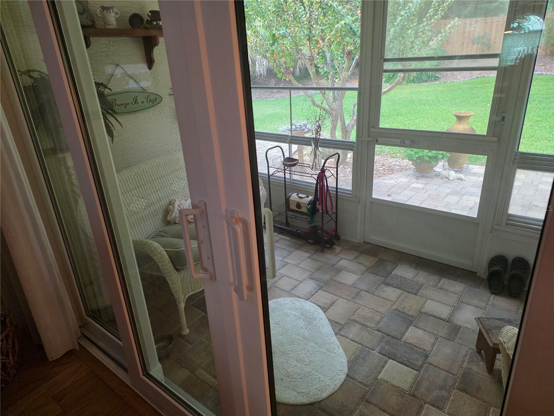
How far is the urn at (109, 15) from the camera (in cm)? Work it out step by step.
Endpoints: (97, 13), (120, 13)
True span ≈ 14.9 cm
Span in the image = 120 − 97 = 23 px
Focal length ≈ 370 px
Depth = focal length × true span / span in the image = 370 × 14.9 / 23 = 239.7 cm
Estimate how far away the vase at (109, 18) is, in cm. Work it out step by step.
Endpoints: (97, 13), (119, 13)
True span ≈ 14.9 cm
Span in the image = 119 − 97 = 22 px
Depth = focal length × true span / span in the image = 370 × 14.9 / 22 = 250.6 cm
